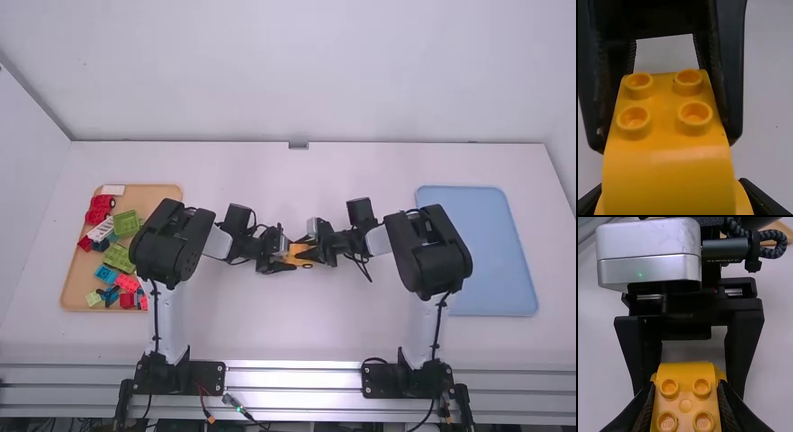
1. how far to the curved yellow block @ (666, 168) from the fingertips
1: 0.9 inches 2: 7.8 inches 3: 1.9 inches 4: 3.8 inches
3
